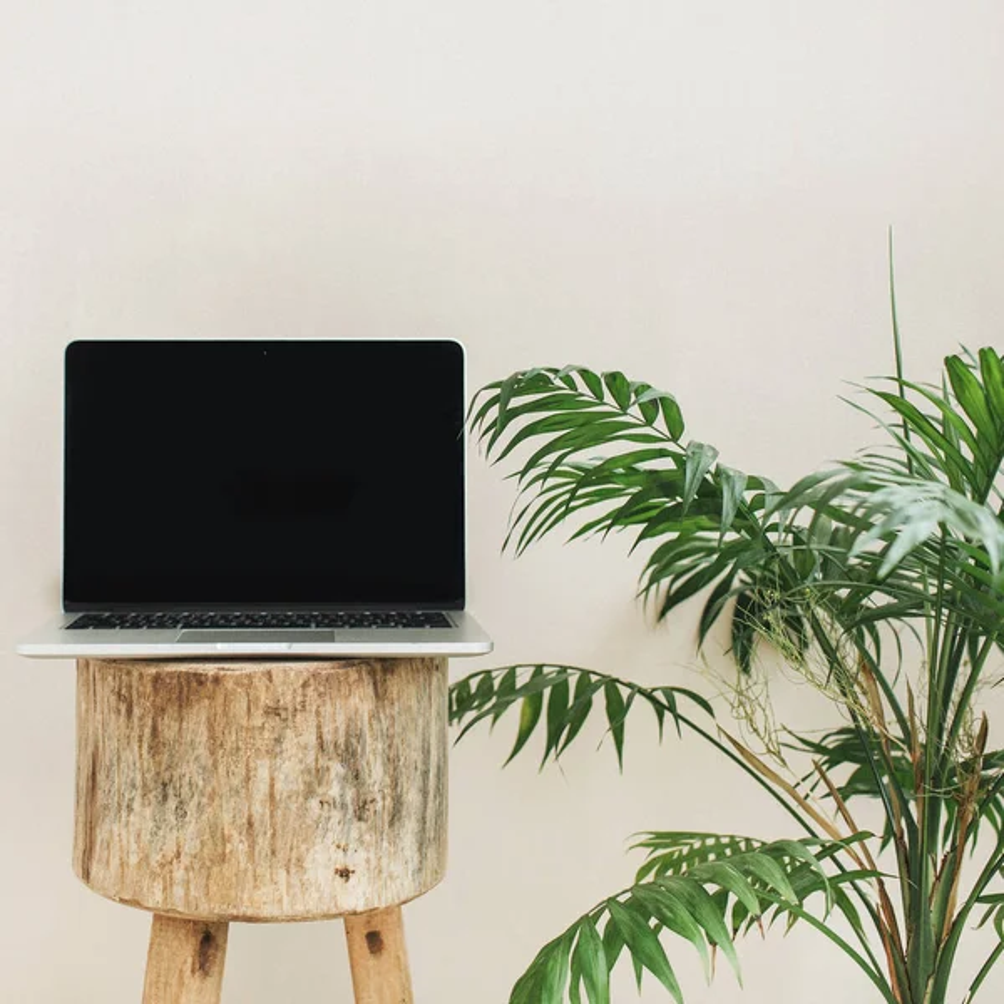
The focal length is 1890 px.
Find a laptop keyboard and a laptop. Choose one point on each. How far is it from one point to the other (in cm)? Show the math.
Laptop keyboard: pixel (255, 621), depth ≈ 141.4 cm
Laptop: pixel (265, 501), depth ≈ 147.8 cm
Offset across the image ≈ 9.0 cm
Depth offset = 147.8 - 141.4 = 6.4 cm
Distance = √(offset across the image² + depth offset²) = √(9.0² + 6.4²) = 11.0 cm
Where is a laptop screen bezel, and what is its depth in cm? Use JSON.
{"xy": [266, 606], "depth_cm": 147.8}
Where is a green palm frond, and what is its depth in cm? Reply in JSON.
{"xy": [564, 705], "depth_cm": 145.6}
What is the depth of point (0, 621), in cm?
158.3
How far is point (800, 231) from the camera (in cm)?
164.6
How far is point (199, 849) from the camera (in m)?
1.26
